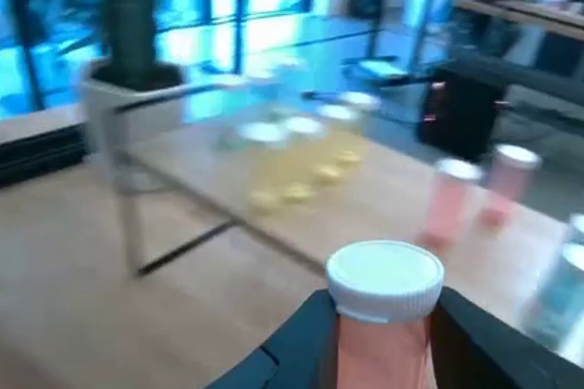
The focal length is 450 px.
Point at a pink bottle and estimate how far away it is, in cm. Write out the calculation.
Position in the image: (517, 161)
Edge pixels: (494, 227), (520, 149)
Apparent size = sqrt((520 - 494)**2 + (227 - 149)**2) = 82 px
Physical size ~ 6.7 cm
Distance from the camera = focal length * physical size / apparent size = 450 * 6.7 / 82 = 36.8 cm
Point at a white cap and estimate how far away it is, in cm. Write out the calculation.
Position in the image: (383, 272)
Edge pixels: (328, 281), (442, 281)
Apparent size = 442 - 328 = 114 px
Physical size ~ 2.5 cm
Distance from the camera = focal length * physical size / apparent size = 450 * 2.5 / 114 = 9.9 cm
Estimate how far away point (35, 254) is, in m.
0.467
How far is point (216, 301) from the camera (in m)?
0.456
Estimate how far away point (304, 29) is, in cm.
442.5
